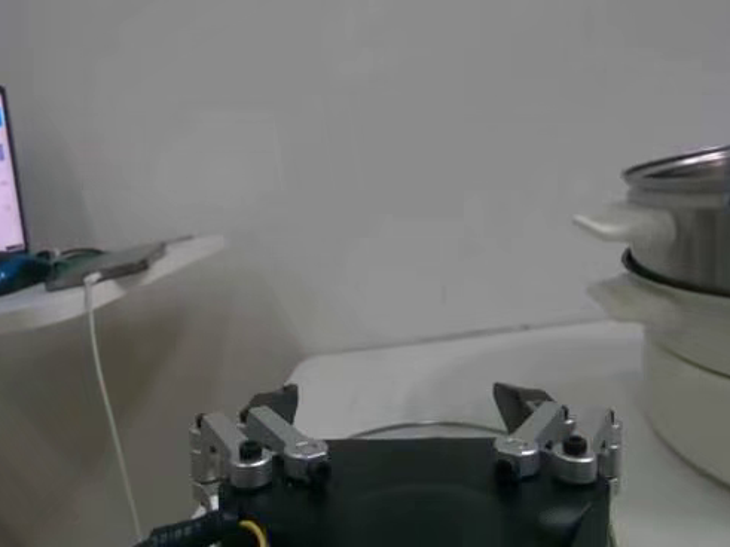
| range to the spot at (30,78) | 0.746m |
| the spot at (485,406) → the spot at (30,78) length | 0.807m |
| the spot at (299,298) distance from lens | 0.745m |
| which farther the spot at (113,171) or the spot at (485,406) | The spot at (113,171) |
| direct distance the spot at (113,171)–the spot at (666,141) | 0.784m |
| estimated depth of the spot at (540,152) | 0.644m |
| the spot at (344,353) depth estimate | 0.727m |
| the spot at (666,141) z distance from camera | 0.613m |
